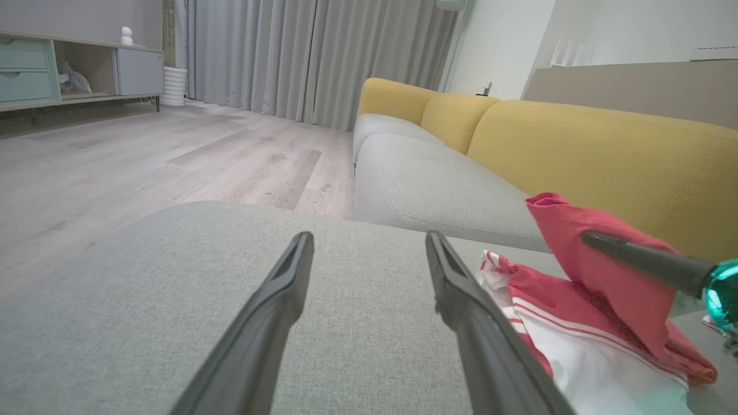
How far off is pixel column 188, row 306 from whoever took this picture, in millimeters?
221 millimeters
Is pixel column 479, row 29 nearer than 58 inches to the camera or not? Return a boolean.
false
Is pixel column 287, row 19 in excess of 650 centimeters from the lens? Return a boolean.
false
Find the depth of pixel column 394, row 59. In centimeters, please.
325 centimeters
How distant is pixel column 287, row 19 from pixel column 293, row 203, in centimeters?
276 centimeters
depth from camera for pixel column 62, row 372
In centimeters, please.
16 centimeters
